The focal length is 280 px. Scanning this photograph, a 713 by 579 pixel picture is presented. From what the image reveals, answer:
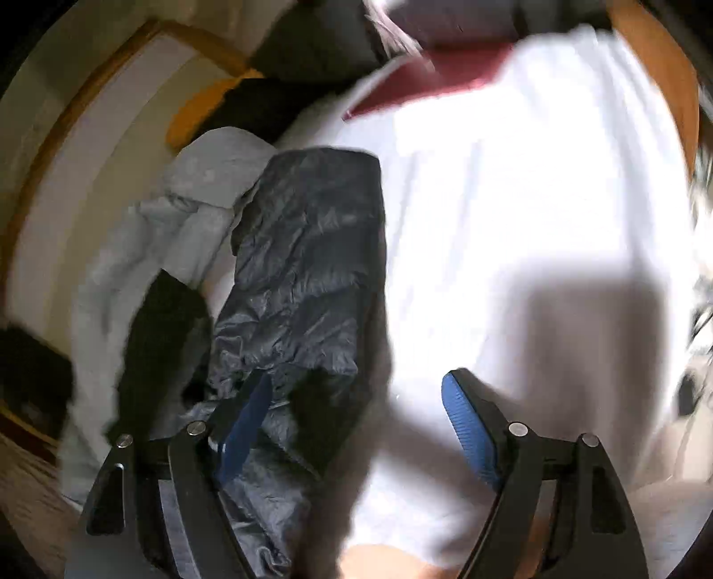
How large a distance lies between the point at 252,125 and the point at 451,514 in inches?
34.44

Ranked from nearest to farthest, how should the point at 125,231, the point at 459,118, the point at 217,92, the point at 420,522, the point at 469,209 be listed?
the point at 420,522
the point at 469,209
the point at 459,118
the point at 125,231
the point at 217,92

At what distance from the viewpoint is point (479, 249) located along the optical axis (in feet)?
0.384

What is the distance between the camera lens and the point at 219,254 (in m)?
0.469

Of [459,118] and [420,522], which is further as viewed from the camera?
[459,118]

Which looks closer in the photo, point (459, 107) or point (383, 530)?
point (383, 530)

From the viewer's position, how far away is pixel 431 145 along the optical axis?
167 millimetres

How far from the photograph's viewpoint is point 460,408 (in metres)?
0.086

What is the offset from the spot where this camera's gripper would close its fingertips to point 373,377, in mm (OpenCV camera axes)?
(7, 1, 2)

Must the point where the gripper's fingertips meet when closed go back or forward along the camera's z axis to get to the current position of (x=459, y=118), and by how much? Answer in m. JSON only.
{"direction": "forward", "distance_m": 0.029}

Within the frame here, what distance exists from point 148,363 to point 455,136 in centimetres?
61.1

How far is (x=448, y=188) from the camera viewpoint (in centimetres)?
14.2

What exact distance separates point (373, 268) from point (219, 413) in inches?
4.26

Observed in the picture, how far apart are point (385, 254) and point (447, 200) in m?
0.049

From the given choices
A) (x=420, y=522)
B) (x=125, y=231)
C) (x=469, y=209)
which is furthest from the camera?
(x=125, y=231)

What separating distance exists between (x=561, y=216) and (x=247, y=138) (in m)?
0.711

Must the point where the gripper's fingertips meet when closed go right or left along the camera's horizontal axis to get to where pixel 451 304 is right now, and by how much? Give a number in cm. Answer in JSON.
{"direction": "right", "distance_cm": 4.2}

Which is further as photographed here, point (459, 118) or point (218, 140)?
point (218, 140)

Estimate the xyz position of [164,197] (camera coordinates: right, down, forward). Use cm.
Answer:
(-51.0, -27.6, 56.1)

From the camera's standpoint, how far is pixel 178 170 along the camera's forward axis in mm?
549

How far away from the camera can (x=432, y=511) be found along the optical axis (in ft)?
0.267

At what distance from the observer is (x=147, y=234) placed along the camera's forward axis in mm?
583

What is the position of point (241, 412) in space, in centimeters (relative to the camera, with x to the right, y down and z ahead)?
(-3.7, 3.6, 7.7)

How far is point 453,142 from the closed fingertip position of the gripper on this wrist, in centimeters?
15.8

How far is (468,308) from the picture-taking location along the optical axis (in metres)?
0.113

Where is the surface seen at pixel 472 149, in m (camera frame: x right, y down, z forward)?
(0.072, -0.094, 0.140)

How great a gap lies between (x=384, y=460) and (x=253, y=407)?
0.204 ft
